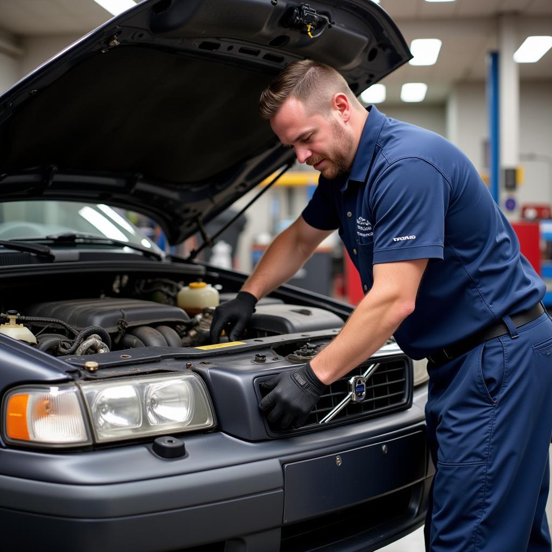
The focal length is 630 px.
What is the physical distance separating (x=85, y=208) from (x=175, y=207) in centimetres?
41

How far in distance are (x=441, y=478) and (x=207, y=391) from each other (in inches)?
26.0

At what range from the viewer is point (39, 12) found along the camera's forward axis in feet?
26.8

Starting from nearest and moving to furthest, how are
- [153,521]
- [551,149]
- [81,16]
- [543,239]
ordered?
[153,521] < [81,16] < [543,239] < [551,149]

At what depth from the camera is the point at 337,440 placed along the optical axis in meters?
1.62

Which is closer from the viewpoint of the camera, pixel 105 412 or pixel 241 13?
pixel 105 412

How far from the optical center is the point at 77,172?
2.46 meters

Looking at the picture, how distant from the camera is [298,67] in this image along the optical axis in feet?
5.92

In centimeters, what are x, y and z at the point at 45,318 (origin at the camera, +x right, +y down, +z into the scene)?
(-71, 13, 195)

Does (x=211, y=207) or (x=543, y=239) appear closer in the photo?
(x=211, y=207)

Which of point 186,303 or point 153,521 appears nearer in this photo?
point 153,521

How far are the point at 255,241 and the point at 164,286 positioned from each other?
12595 millimetres

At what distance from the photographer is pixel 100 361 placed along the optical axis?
1.55m

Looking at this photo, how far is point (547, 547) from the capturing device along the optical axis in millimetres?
1822

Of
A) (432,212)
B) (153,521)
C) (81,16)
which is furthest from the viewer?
(81,16)

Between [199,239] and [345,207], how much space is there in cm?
606

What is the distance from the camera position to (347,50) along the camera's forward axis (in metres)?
2.12

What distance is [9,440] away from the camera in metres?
1.39

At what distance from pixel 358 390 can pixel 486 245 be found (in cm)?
52

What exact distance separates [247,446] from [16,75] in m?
3.50

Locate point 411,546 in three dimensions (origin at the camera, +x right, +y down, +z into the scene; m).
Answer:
(0.52, 1.03, 2.41)

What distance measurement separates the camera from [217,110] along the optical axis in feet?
7.88

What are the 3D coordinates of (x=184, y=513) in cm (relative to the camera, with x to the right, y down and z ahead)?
(-19, 51, 135)
